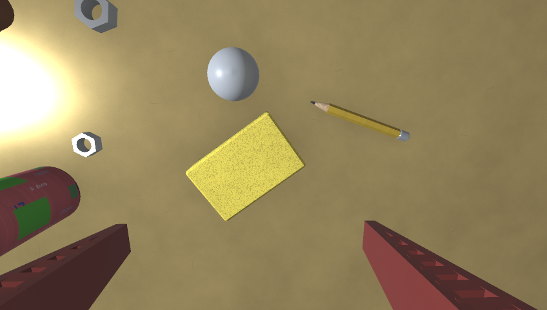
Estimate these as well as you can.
Has the pencil at column 363, row 121 got more than 100 mm of space between it and the camera? Yes.
What's the distance to the nut at column 81, row 146 from the camera position (millimetres)? Tell me briefly. About 230 mm.
Identify whichever of the ball at column 233, row 73 and the point at column 464, row 124 lies farther from the camera. Tell me briefly. The point at column 464, row 124 sits farther back.
How far away does the sponge at column 246, row 166 sit from the point where this was shot (millimetres)? Tell me briefly. Roughly 214 mm.
Tell me the distance between the camera and the point at column 111, row 76. [millimetres] Tell me briefly. 224 mm or so.
